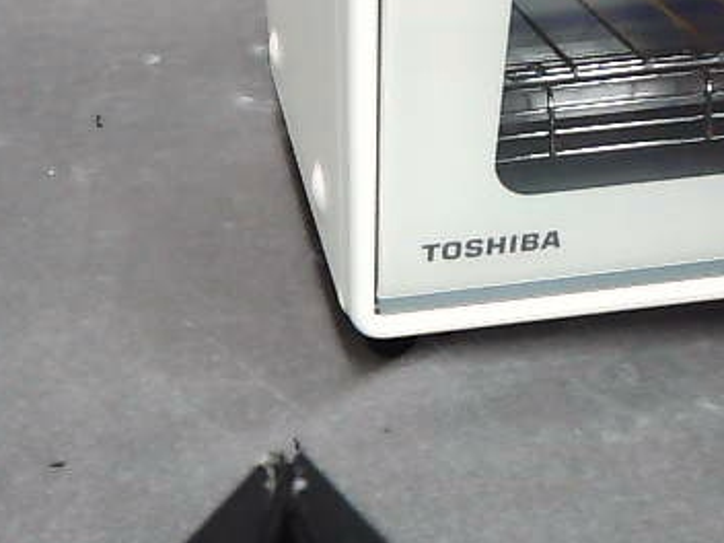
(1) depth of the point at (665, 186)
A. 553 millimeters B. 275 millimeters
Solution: B.
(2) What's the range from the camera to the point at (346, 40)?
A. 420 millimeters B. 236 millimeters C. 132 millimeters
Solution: B.
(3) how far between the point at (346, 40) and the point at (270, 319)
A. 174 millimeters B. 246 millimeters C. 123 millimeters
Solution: C.
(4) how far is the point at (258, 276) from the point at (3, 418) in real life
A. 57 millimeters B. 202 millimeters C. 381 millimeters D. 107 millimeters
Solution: D.
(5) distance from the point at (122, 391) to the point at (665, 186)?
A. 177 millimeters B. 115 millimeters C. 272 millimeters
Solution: A.
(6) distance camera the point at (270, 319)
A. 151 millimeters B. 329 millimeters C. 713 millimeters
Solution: B.
